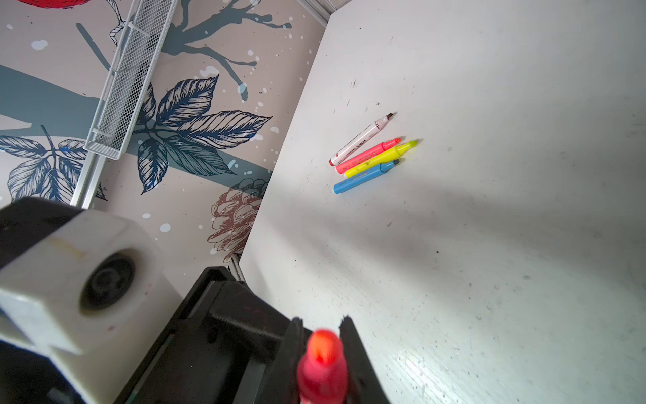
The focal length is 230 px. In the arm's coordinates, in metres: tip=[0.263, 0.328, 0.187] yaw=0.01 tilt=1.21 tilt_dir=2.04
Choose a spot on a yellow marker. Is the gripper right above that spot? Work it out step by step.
Yellow marker: pixel (393, 153)
Spot straight below the gripper: (474, 333)
Offset right in the image ≈ -0.029 m
Offset up in the image ≈ 0.196 m
Image right, in the arm's axes = (cos(yaw), sin(yaw)) = (cos(0.01), sin(0.01)) = (1.000, 0.010)
Image up, in the arm's axes = (-sin(yaw), cos(yaw)) = (-0.010, 1.000)
Move = offset right × image right + offset up × image up = -0.029 × (1.000, 0.010) + 0.196 × (-0.010, 1.000) = (-0.031, 0.196) m
Goal = tip + move = (0.263, 0.328) + (-0.031, 0.196) = (0.232, 0.524) m
Distance to move = √((-0.031)² + 0.196²) = 0.198 m
Lined up (within 0.02 m)? 0.198 ≥ 0.02, so no
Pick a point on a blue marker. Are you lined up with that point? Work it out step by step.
Blue marker: pixel (378, 170)
Spot straight below the gripper: (474, 333)
Offset right in the image ≈ -0.056 m
Offset up in the image ≈ 0.186 m
Image right, in the arm's axes = (cos(yaw), sin(yaw)) = (cos(0.01), sin(0.01)) = (1.000, 0.010)
Image up, in the arm's axes = (-sin(yaw), cos(yaw)) = (-0.010, 1.000)
Move = offset right × image right + offset up × image up = -0.056 × (1.000, 0.010) + 0.186 × (-0.010, 1.000) = (-0.058, 0.185) m
Goal = tip + move = (0.263, 0.328) + (-0.058, 0.185) = (0.205, 0.513) m
Distance to move = √((-0.058)² + 0.185²) = 0.194 m
Lined up (within 0.02 m)? 0.194 ≥ 0.02, so no
